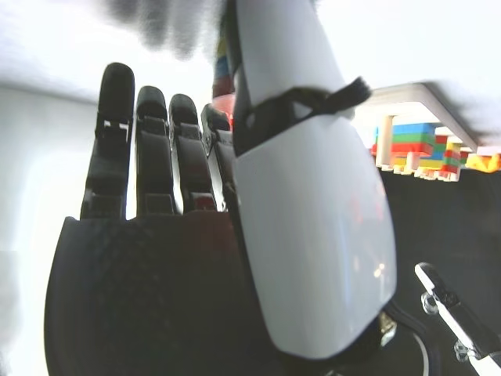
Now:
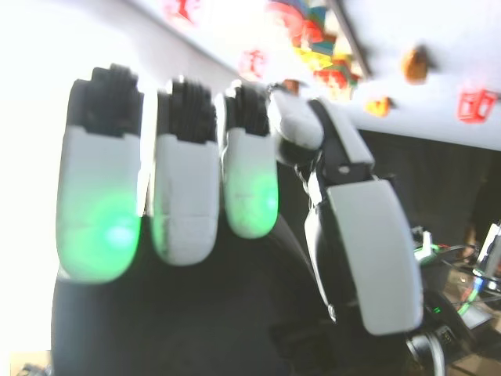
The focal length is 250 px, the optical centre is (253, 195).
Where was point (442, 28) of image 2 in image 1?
out of view
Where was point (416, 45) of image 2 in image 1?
out of view
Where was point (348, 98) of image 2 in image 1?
[454, 179]
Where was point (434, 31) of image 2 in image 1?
out of view
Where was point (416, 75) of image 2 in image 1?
out of view
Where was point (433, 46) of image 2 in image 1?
out of view
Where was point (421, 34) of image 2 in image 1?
out of view
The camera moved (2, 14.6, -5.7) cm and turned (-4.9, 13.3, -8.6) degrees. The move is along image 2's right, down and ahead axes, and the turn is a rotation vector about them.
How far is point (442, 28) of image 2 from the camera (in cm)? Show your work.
Same point in image 1: out of view, so can't triangulate
Depth ≈ 25.6 cm
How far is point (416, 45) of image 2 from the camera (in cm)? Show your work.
Same point in image 1: out of view, so can't triangulate
Depth ≈ 29.7 cm
